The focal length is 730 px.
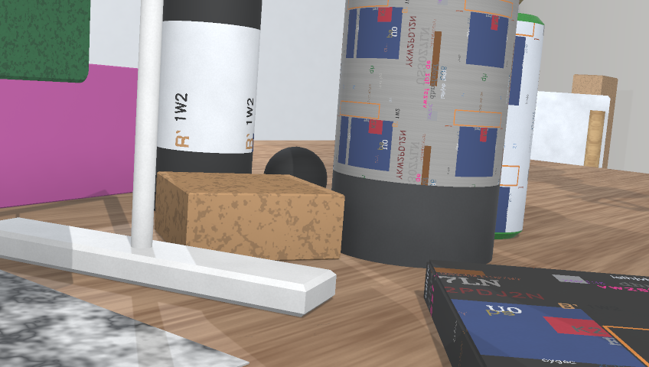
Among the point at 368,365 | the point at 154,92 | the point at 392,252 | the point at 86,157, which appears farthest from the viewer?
the point at 86,157

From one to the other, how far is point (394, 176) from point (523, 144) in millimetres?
123

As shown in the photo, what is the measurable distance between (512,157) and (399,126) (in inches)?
4.55

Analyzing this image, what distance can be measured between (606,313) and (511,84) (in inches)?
8.39

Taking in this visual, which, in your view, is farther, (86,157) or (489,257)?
(86,157)

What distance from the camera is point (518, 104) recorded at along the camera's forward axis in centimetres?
42.5

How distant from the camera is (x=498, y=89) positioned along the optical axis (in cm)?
35.1

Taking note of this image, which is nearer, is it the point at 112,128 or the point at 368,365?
the point at 368,365

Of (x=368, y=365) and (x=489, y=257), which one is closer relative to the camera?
(x=368, y=365)

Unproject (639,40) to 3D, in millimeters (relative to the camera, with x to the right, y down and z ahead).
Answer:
(1450, -661, 3343)

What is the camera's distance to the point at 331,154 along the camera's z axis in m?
0.96

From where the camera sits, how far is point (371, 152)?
0.35 m

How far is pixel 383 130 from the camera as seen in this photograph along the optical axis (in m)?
0.34

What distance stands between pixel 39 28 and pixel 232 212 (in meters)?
0.14

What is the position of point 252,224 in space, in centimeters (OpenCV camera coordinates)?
(-3.3, 1.9, 33.2)

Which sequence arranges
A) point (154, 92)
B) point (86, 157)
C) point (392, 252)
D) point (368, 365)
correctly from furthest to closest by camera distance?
point (86, 157), point (392, 252), point (154, 92), point (368, 365)

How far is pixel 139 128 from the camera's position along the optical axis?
0.941ft

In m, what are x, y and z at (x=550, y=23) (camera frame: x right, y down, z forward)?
(1.205, -0.854, 3.868)

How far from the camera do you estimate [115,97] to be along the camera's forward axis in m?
0.49

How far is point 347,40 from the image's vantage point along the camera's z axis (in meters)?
0.36

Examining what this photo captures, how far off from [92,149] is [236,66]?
0.12 metres

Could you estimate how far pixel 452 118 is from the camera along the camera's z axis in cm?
33.9

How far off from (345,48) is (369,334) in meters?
0.17
